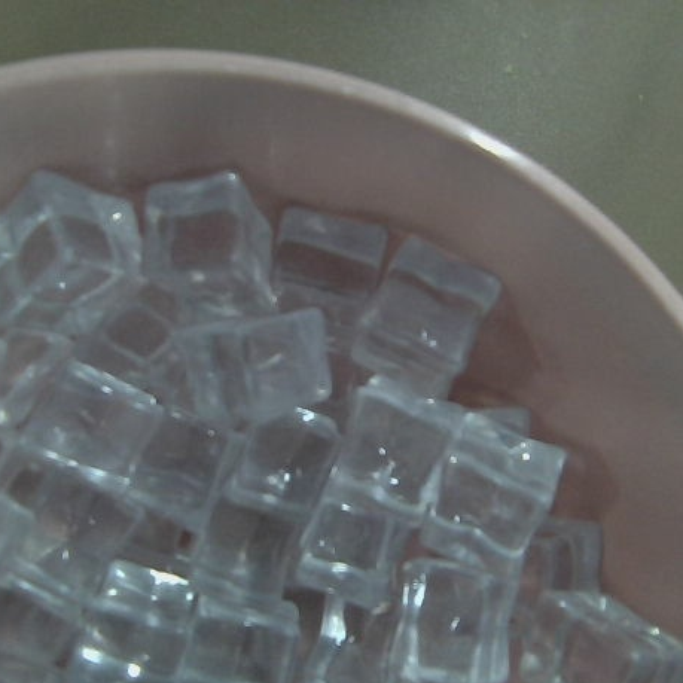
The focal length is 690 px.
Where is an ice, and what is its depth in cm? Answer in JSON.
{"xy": [424, 313], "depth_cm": 13.9}
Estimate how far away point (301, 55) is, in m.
0.211
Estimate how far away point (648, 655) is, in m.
0.137
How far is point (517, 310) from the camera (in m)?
0.138
